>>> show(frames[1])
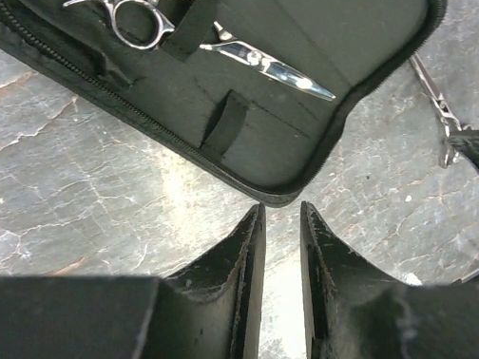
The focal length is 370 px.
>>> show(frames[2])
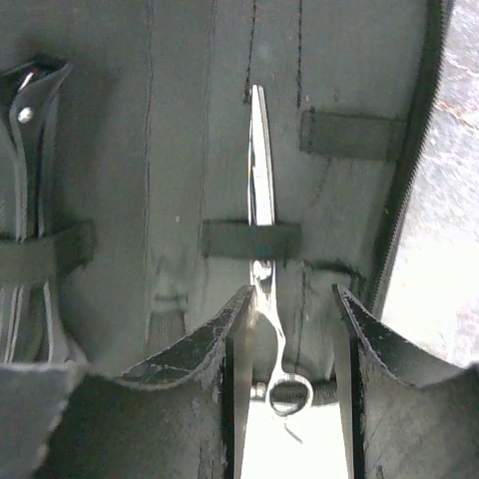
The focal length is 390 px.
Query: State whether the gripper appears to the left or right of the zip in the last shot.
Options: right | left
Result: left
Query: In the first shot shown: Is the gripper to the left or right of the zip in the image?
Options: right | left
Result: right
